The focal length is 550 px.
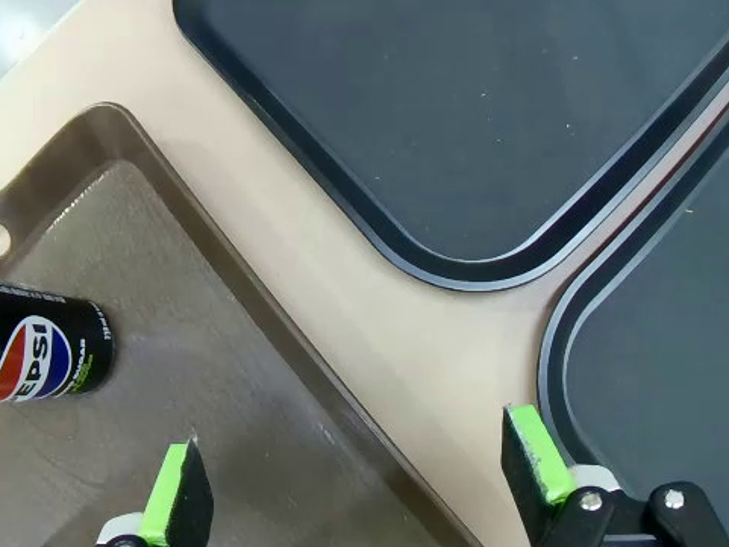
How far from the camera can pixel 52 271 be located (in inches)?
10.21

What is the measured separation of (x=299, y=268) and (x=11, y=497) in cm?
21.3

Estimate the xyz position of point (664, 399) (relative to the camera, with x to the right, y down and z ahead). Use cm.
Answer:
(14.2, 5.8, 22.7)

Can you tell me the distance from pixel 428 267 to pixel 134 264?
143 mm

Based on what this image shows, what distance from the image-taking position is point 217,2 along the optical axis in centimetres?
27.0

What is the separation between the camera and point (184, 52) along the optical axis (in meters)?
0.270

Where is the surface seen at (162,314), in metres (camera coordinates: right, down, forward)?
(-0.097, 0.020, 0.251)

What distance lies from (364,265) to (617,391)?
13.1 centimetres

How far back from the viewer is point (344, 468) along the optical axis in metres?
0.235

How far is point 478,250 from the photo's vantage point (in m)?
0.243

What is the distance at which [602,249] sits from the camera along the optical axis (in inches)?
9.38

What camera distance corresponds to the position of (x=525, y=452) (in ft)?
0.371

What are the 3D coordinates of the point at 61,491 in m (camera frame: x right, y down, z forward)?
(-0.160, 0.117, 0.245)

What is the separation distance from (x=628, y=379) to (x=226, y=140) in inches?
8.84

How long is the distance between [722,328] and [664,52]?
14.5 cm

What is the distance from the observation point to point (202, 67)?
0.268 m

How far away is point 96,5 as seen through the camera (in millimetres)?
280

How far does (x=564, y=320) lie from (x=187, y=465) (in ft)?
0.585
